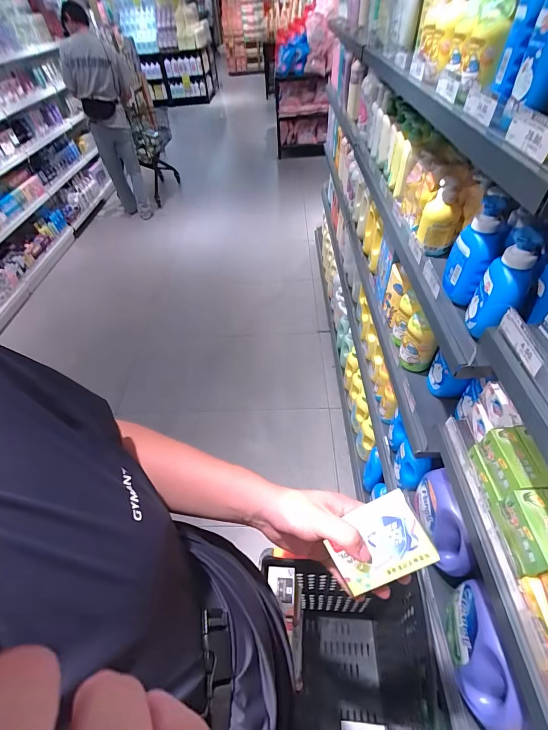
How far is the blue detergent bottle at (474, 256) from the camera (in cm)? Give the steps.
Opposite edges: (505, 198), (447, 295)
Actual size ≈ 21.6 cm
Size in the image = √((505 − 447)² + (295 − 198)²) = 113 px
Focal length ≈ 340 px
Depth = focal length × actual size ÷ size in the image = 340 × 21.6 ÷ 113 = 65.0 cm
